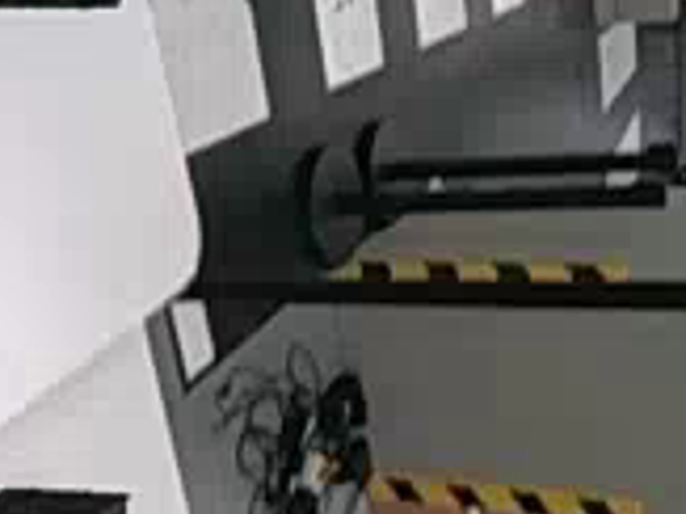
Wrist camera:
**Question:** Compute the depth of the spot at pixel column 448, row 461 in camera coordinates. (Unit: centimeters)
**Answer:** The depth is 253.7 cm.

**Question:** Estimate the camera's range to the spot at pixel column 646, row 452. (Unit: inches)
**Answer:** The camera is 89.9 in from the spot at pixel column 646, row 452.

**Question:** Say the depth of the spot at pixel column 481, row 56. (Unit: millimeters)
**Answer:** About 3748 mm.

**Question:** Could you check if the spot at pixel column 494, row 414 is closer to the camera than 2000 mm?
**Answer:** no

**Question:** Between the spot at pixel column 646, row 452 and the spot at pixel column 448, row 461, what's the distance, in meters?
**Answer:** Around 0.550 m.

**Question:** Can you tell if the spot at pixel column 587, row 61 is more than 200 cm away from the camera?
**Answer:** yes

